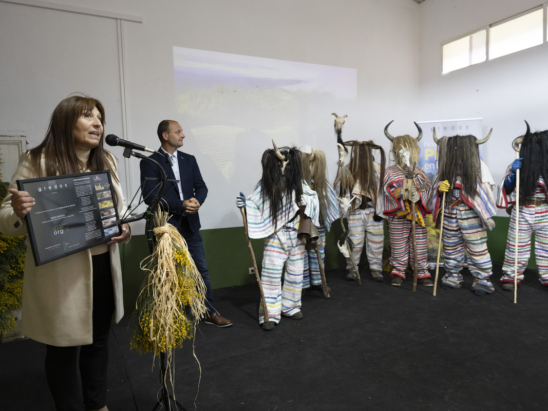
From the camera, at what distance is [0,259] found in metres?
2.86

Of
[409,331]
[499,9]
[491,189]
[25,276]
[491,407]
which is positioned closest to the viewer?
[25,276]

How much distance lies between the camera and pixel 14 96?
3.37 m

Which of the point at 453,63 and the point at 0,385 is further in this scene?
the point at 453,63

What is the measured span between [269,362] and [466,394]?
1.19 meters

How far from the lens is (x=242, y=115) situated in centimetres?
442

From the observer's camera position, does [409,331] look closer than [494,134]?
Yes

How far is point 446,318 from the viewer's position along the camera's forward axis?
319cm

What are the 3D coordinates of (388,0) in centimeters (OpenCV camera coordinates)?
(165, -297, 551)

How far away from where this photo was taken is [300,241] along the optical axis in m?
3.22

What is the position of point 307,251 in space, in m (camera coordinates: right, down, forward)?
(0.36, 0.49, 4.05)

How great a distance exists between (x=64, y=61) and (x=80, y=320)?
2.91 metres

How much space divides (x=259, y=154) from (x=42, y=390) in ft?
9.97

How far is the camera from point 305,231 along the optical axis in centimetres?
313

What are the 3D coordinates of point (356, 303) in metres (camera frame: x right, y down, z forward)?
(0.80, 0.95, 3.69)

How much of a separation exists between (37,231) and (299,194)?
6.93ft

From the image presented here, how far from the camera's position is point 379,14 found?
17.8ft

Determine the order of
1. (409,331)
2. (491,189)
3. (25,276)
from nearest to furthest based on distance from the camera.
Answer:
(25,276)
(409,331)
(491,189)

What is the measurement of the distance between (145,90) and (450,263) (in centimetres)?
363

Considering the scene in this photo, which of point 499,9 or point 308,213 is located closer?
point 308,213

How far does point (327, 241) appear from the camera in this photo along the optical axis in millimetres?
5140

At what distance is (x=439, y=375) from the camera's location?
2296 millimetres

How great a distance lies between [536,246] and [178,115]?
3891mm
